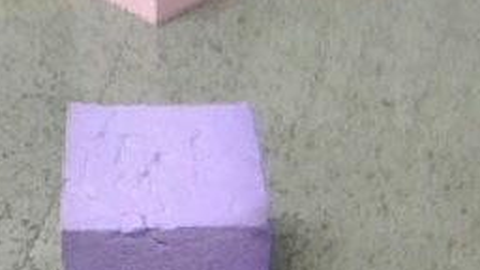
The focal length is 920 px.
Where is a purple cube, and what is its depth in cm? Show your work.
Location: (165, 237)
Opposite edges: (62, 237), (270, 237)
Size in the image = 270 - 62 = 208 px
Physical size ≈ 5.7 cm
Distance from the camera = focal length × physical size / size in the image = 920 × 5.7 / 208 = 25.2 cm
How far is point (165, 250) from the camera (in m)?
0.259
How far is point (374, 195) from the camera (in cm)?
36.1
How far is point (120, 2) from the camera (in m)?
0.454
